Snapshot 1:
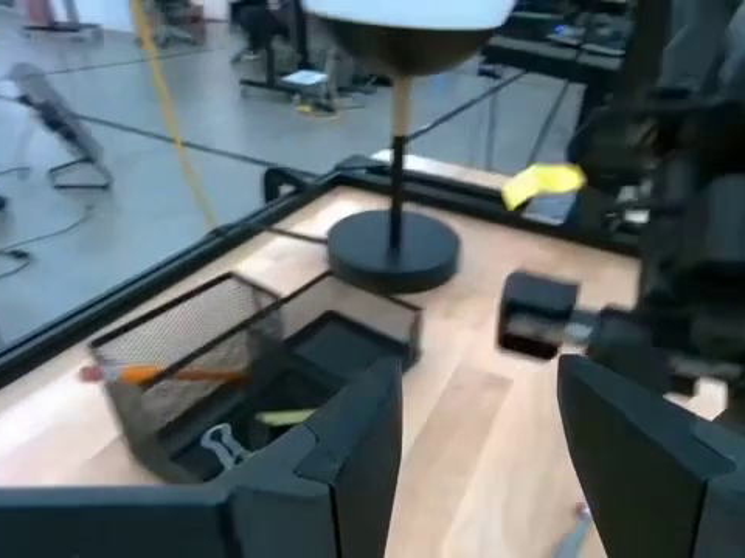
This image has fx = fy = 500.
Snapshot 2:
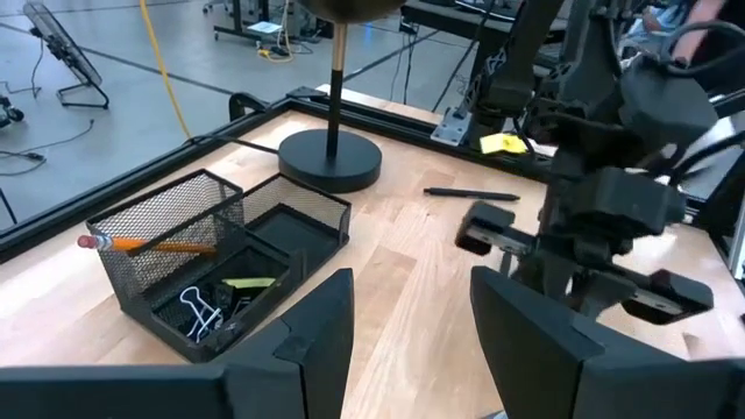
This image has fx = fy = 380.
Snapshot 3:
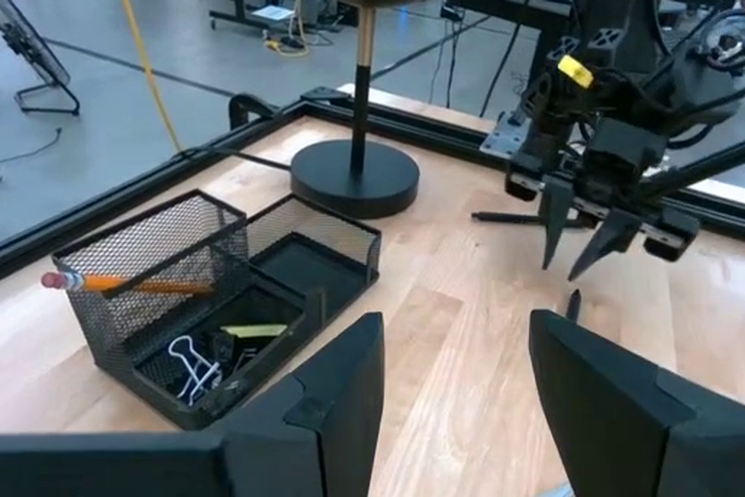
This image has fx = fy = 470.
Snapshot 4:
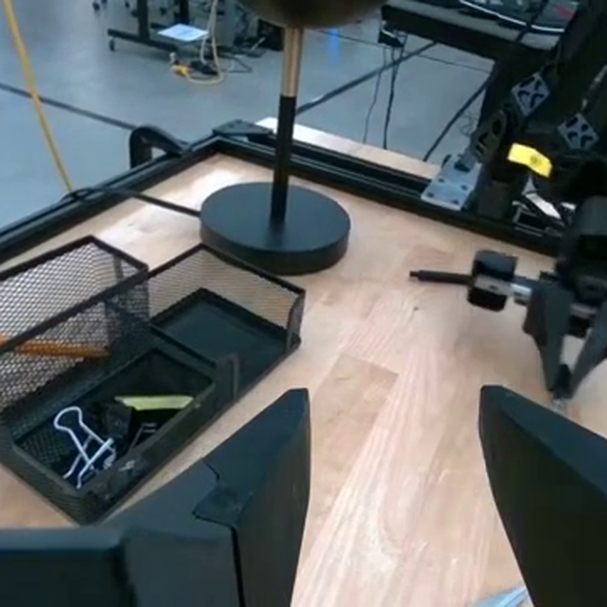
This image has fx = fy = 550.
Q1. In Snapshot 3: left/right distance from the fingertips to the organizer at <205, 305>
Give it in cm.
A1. 16.5 cm left

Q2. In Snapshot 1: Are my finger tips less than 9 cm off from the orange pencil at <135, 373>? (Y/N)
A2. N

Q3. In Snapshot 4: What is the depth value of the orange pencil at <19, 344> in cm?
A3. approximately 27.2 cm

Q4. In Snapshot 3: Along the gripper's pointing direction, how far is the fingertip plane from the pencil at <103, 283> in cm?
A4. approximately 13.6 cm

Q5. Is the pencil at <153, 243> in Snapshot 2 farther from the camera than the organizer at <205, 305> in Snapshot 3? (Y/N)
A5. N

